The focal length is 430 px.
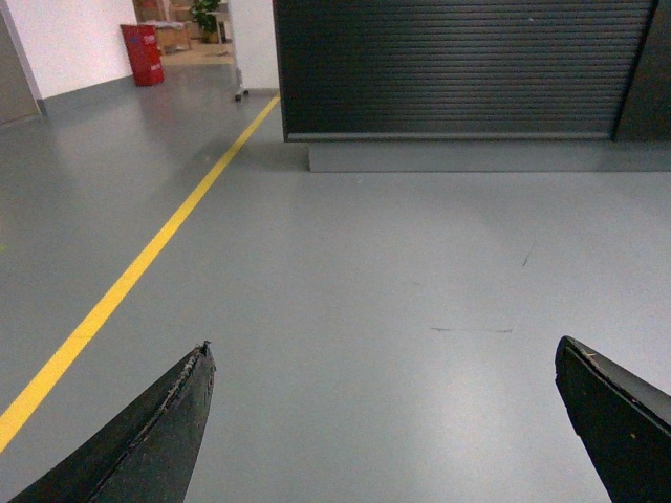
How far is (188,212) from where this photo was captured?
1.547 m

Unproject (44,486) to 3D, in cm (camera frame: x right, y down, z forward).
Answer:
(-4.5, 3.4, 6.2)

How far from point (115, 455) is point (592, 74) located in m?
1.971

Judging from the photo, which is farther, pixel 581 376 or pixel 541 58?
pixel 541 58

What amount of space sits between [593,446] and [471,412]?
2.515 feet

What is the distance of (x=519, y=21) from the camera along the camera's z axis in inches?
60.05

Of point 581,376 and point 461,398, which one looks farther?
point 461,398

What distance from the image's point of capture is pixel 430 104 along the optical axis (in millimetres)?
1663

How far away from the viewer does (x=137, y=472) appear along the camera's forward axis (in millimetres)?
70

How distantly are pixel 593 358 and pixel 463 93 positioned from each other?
1.744 m

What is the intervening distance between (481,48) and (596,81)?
0.471 meters

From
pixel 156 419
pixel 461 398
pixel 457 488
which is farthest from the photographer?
pixel 461 398

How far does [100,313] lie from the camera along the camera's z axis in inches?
41.23

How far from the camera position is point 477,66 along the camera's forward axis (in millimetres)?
1597

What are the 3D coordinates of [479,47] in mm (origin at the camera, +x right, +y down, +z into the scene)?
(502, -796, 1566)

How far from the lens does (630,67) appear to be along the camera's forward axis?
5.215 feet

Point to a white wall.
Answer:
(68, 43)

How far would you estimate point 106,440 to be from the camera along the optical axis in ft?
0.231
